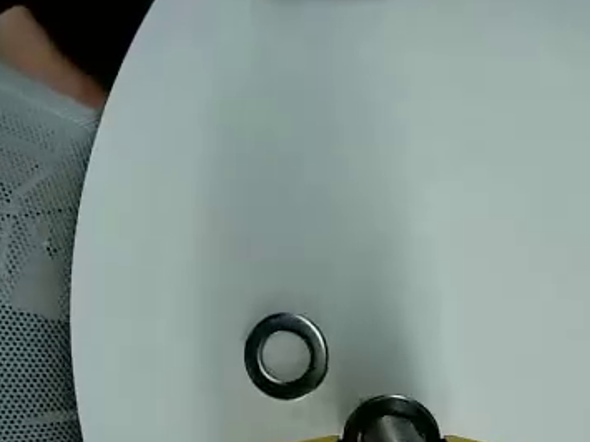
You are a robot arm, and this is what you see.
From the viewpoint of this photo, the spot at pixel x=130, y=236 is 181 millimeters away.
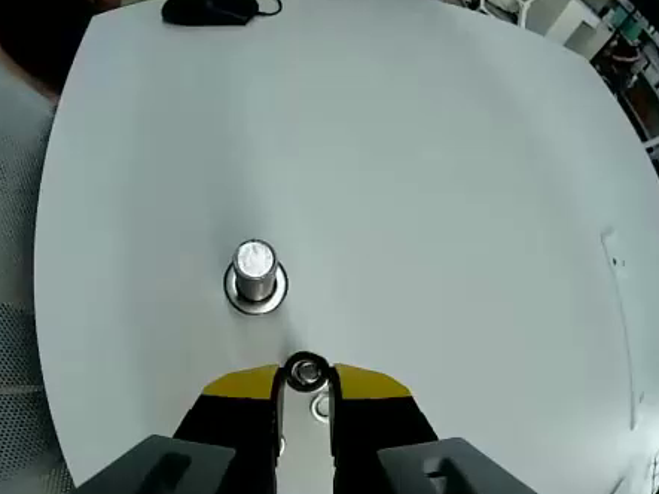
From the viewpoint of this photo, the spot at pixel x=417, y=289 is 216 millimeters away.
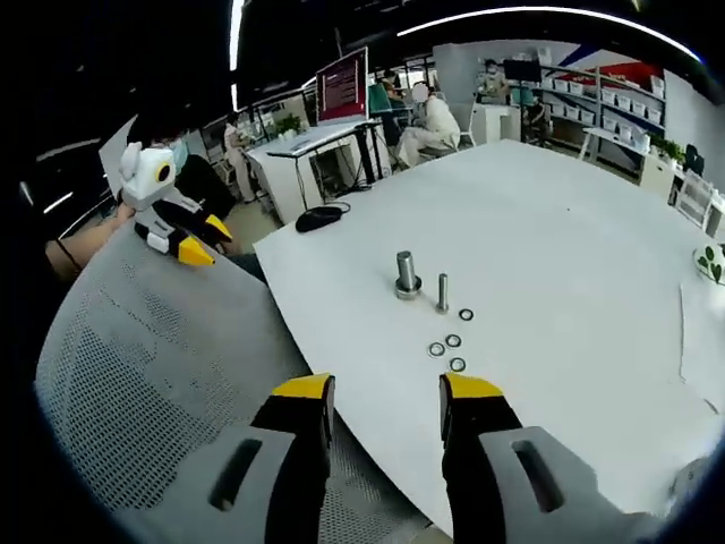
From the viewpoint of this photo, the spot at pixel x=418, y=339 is 273 millimeters away.
